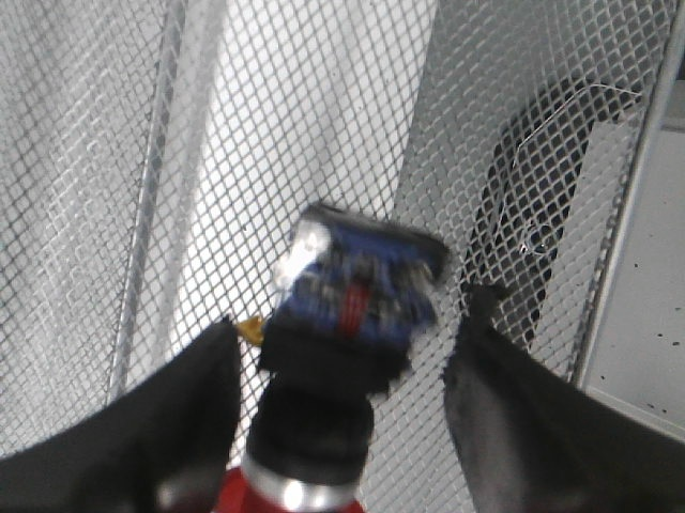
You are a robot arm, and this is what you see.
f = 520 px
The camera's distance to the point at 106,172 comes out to 9 inches.
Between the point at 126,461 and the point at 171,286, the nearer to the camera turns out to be the point at 126,461.
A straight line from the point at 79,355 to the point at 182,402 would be 8 inches long.
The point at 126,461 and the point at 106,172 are 8 inches apart.
